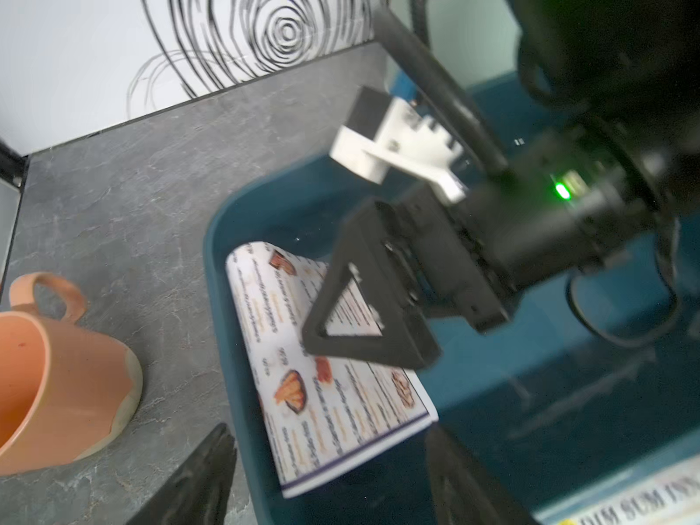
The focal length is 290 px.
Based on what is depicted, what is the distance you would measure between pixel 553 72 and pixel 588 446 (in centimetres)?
19.5

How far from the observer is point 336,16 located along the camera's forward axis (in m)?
0.407

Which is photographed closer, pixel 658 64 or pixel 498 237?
pixel 658 64

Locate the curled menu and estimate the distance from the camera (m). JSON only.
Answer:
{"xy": [271, 313], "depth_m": 0.179}

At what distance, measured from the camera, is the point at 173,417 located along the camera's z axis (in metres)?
0.231

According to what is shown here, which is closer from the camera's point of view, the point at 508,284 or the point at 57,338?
the point at 508,284

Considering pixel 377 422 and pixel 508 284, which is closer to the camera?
pixel 508 284

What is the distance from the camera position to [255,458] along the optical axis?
156 millimetres

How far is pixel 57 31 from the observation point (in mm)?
322

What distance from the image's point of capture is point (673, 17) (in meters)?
0.085

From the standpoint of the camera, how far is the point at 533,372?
8.97 inches

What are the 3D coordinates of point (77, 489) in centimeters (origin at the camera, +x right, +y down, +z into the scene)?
(-21.6, 16.8, 21.4)

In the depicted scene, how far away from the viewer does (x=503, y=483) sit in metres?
0.183

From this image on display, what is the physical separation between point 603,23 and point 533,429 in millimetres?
219

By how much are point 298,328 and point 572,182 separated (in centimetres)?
14.7

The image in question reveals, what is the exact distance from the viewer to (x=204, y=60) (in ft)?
1.288

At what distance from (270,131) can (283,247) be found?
165mm

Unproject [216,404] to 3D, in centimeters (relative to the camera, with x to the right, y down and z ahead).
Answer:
(-11.1, 10.9, 23.3)
